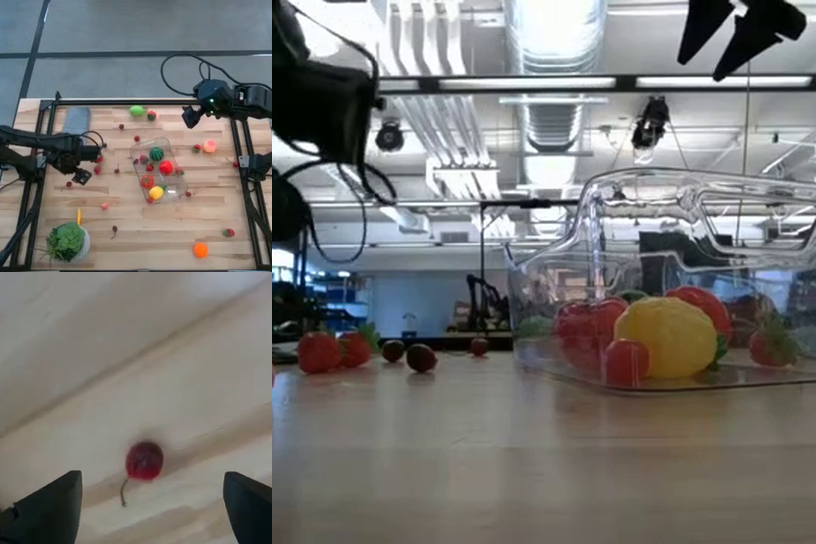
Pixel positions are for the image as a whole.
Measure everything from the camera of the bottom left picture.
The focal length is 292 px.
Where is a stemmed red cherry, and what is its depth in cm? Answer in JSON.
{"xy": [144, 461], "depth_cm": 15.1}
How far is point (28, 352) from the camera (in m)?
0.13
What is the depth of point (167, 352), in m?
0.13
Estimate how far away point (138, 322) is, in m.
0.12
